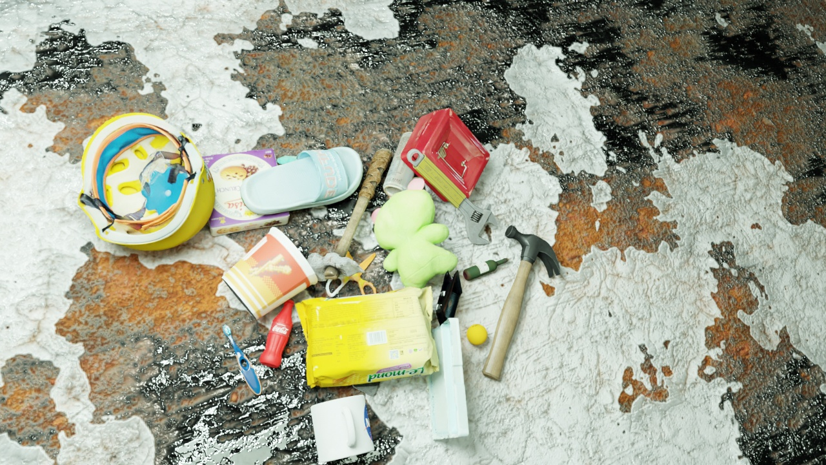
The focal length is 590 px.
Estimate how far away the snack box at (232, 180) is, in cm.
110.8
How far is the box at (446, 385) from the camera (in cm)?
103.9
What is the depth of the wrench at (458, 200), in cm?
116.2
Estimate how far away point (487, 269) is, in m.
1.192
